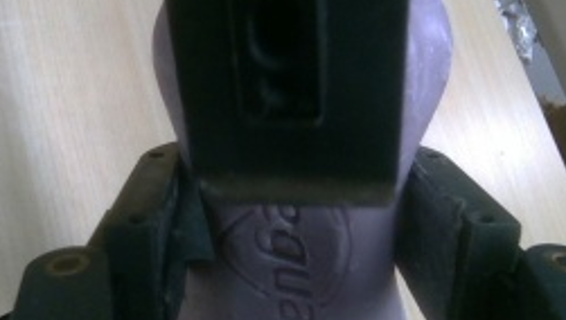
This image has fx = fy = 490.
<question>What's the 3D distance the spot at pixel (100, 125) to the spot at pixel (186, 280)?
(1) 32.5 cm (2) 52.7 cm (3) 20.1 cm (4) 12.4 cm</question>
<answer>(4)</answer>
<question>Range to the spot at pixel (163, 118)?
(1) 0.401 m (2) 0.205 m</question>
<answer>(2)</answer>
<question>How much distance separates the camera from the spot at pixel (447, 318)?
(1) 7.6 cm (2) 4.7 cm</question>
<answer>(1)</answer>
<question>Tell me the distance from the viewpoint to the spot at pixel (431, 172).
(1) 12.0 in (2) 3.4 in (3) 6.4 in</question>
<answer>(2)</answer>
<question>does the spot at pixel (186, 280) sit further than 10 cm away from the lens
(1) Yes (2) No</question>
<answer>(2)</answer>
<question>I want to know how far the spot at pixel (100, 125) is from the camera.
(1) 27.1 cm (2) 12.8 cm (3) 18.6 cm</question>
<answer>(3)</answer>
